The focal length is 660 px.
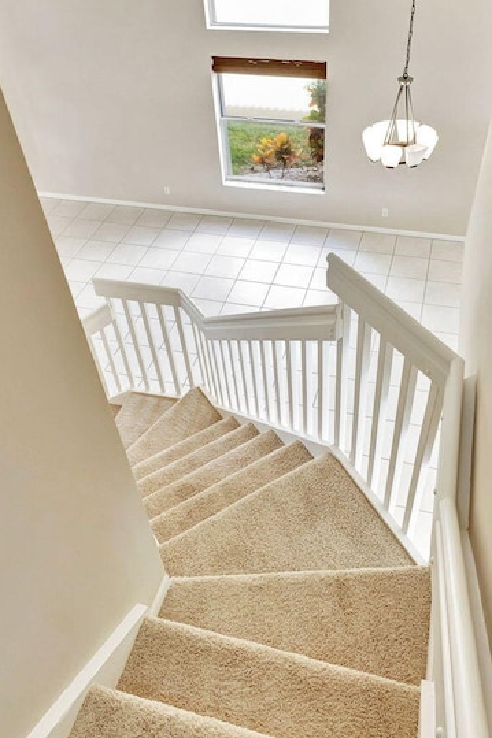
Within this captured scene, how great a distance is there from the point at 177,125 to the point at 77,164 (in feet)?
4.55

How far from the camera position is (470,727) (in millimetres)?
935

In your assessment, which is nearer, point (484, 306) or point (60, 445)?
point (60, 445)

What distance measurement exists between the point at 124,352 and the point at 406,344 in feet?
9.23

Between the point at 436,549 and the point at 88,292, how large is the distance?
5086mm

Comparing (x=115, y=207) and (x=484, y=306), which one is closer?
(x=484, y=306)

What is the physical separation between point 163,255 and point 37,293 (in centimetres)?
560

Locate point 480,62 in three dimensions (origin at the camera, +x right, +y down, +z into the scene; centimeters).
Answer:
(190, -250, 519)

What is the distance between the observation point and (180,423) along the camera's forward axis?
418 cm

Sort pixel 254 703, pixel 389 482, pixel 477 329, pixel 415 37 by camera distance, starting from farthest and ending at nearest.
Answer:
pixel 415 37 → pixel 389 482 → pixel 477 329 → pixel 254 703

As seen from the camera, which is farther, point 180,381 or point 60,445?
point 180,381

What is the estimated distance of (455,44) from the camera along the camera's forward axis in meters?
5.17

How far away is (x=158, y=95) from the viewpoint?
20.8 feet

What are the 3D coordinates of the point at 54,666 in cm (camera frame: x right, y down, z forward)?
(-39, 61, 140)

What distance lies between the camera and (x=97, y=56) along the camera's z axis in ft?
20.6

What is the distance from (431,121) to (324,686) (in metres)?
5.23

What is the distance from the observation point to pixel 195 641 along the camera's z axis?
5.77 feet

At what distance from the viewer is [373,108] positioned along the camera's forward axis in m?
5.75

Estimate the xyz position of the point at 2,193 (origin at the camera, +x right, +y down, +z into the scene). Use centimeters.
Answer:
(-37, -27, 101)

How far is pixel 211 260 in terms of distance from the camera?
6.49 meters

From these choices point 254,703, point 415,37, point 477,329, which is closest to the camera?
point 254,703

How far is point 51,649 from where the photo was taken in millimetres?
1383

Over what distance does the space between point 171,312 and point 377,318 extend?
4.12m
